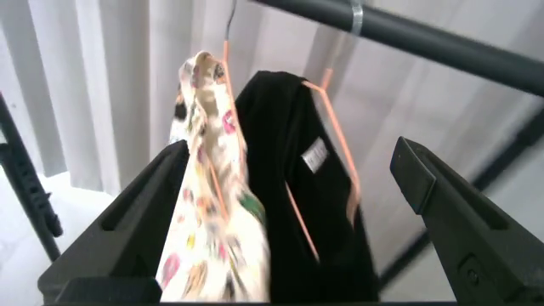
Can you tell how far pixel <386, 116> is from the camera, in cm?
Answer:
~66 centimetres
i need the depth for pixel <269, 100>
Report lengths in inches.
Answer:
~15 inches
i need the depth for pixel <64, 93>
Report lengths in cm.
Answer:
~107 centimetres
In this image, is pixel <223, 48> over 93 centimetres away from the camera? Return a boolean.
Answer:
false
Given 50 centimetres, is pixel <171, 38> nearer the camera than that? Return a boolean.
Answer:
false
